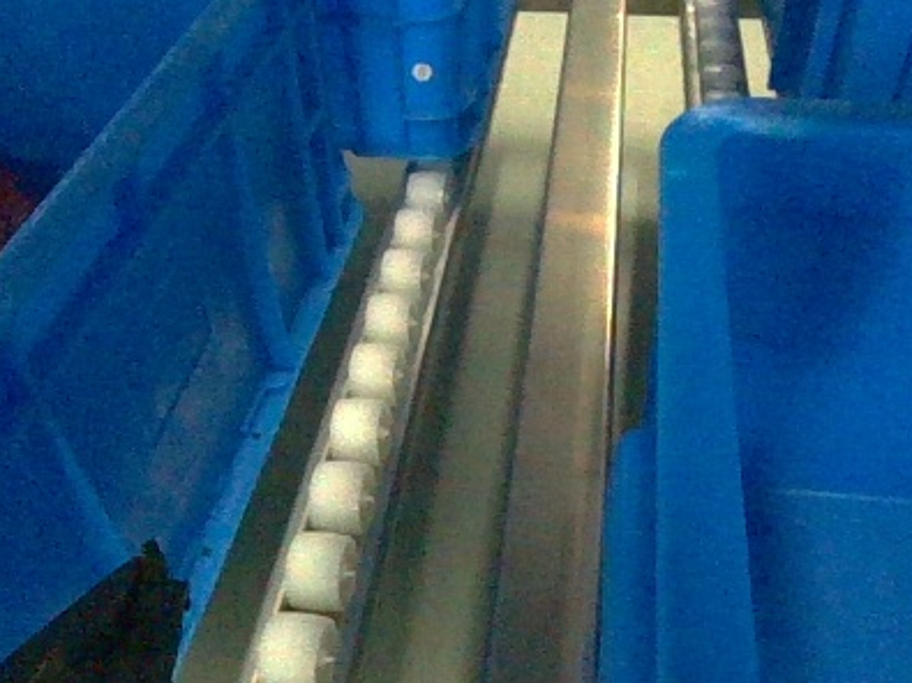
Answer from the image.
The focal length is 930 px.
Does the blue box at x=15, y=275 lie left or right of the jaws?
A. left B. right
A. left
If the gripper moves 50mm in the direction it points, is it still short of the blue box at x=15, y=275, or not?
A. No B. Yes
B. Yes
